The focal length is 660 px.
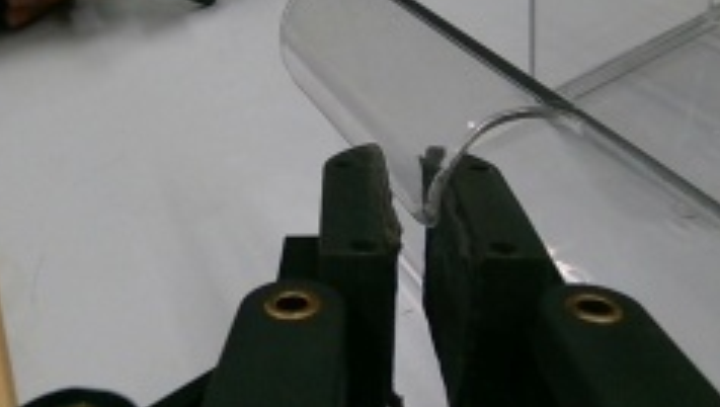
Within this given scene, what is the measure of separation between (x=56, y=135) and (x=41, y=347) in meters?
0.124

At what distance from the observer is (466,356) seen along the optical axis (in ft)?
0.268

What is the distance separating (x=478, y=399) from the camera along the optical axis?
0.083m

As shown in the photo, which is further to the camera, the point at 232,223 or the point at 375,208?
the point at 232,223

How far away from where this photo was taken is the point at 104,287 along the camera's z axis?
224 mm

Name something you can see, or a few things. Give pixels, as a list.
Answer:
- bin (438,162)

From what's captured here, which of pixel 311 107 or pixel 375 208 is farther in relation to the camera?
pixel 311 107

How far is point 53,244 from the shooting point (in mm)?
244

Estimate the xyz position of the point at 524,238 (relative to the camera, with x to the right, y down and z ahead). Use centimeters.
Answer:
(2.0, 0.4, 8.0)

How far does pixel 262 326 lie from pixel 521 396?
0.112ft

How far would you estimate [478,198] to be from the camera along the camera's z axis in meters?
0.089

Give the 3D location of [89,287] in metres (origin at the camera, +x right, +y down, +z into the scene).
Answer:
(-0.093, 0.028, 0.225)

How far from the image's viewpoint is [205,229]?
237 mm

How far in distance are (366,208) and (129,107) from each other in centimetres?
24.5

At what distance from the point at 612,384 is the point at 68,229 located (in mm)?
231

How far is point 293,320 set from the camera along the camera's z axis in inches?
2.74

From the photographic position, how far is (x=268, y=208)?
23.9cm

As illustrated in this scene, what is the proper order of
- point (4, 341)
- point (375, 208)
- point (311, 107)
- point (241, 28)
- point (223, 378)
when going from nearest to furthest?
1. point (223, 378)
2. point (375, 208)
3. point (4, 341)
4. point (311, 107)
5. point (241, 28)
